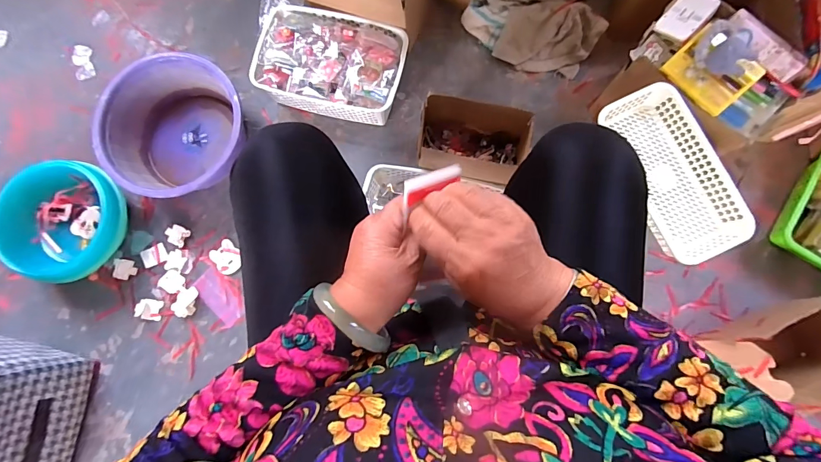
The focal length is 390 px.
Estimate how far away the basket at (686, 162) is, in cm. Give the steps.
Opposite edges: (628, 94), (720, 254)
Physical span ~ 28.9 cm
Apparent span = sqrt((720 - 628)**2 + (254 - 94)**2) = 185 px
Distance from the camera = focal length * physical span / apparent span = 390 * 28.9 / 185 = 60.9 cm
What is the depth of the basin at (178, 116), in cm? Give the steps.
Opposite edges: (92, 125), (244, 124)
Physical span ~ 31.7 cm
Apparent span = sqrt((244 - 92)**2 + (125 - 124)**2) = 152 px
Distance from the camera = focal length * physical span / apparent span = 390 * 31.7 / 152 = 81.3 cm
